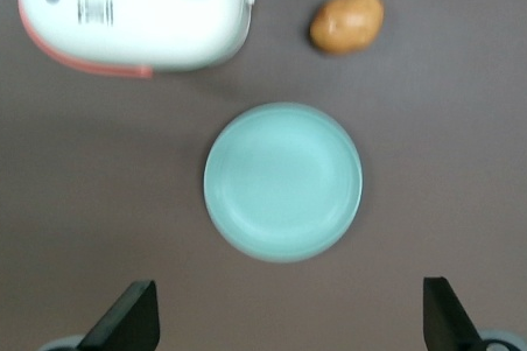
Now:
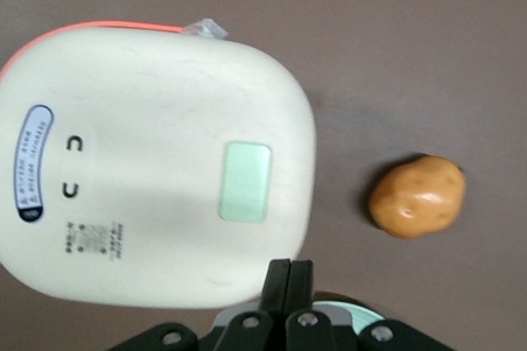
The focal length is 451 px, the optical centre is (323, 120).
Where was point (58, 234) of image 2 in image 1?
[71, 8]
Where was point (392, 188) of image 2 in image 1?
[324, 13]
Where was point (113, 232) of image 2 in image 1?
[107, 6]
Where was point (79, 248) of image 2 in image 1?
[86, 18]
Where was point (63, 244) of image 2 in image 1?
[75, 14]
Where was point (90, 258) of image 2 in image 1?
[94, 25]
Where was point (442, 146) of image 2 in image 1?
out of view
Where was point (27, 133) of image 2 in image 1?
out of view
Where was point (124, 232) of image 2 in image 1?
[114, 5]
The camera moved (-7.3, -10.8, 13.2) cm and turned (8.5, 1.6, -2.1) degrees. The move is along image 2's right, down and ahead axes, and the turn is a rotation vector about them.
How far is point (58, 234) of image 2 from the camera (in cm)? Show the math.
Same point in image 1: (71, 8)
Lens distortion: small
With the camera's turn undone = (71, 8) rotated by (-8.5, -1.6, 2.1) degrees = (64, 67)
Shift in y = 67 - 234 = -167 px
Pixels from centre = 67 - 120 = -53 px
Depth = (focal length × move down - pixels from centre × move ahead) / shift = (451 × (-10.8) - (-53) × 13.2) / (-167) = (-4870.8 - (-699.6)) / (-167) = -4171.2 / (-167) = 25.0 cm
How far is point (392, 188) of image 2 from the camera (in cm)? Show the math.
Same point in image 1: (324, 13)
Lens distortion: small
With the camera's turn undone = (324, 13) rotated by (-8.5, -1.6, 2.1) degrees = (314, 82)
Shift in y = 82 - 188 = -106 px
Pixels from centre = 82 - 120 = -38 px
Depth = (focal length × move down - pixels from centre × move ahead) / shift = (451 × (-10.8) - (-38) × 13.2) / (-106) = (-4870.8 - (-501.6)) / (-106) = -4369.2 / (-106) = 41.2 cm
